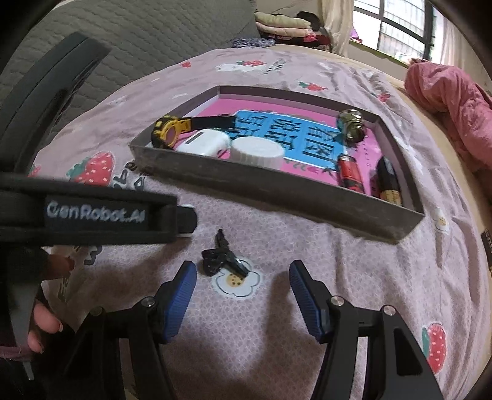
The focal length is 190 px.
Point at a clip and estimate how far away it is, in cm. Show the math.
Pixel: (220, 257)
Edges: (204, 272), (233, 252)
Apparent span = sqrt((233 - 204)^2 + (272 - 252)^2) = 35 px
Actual span ≈ 2.6 cm
Distance = focal length * actual span / apparent span = 190 * 2.6 / 35 = 14.1 cm
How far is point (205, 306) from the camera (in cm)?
12.0
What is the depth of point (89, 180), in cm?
19.0
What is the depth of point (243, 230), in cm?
15.1
